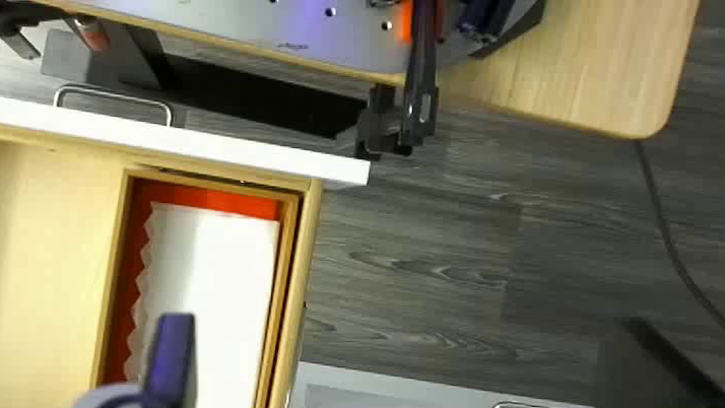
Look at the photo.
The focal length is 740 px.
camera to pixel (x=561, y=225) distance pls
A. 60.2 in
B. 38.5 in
A
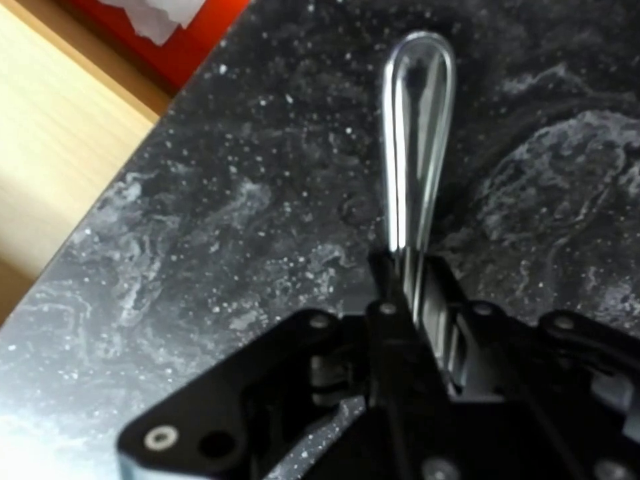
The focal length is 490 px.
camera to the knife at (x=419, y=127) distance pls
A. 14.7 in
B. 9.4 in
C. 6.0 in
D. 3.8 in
C
